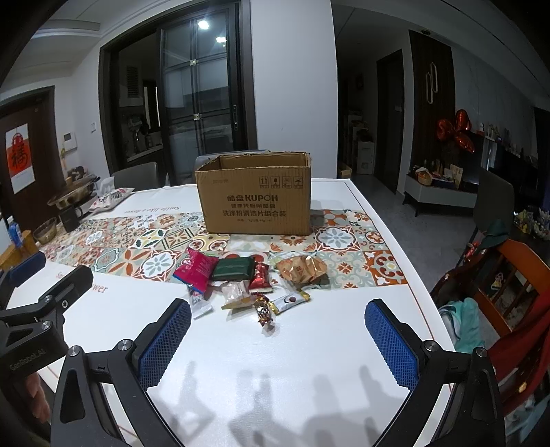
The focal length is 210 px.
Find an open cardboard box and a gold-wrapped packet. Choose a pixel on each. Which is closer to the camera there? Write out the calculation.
Open cardboard box: at (256, 194), depth ≈ 40.6 cm
Gold-wrapped packet: at (300, 268), depth ≈ 31.0 cm
Depths: 31.0 < 40.6
Closer: gold-wrapped packet
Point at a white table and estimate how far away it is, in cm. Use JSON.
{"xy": [309, 360], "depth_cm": 22.1}
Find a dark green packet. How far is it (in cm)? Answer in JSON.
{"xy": [233, 268], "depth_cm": 33.5}
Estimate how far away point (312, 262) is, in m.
0.318
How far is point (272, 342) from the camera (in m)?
0.245
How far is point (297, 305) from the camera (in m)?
0.295
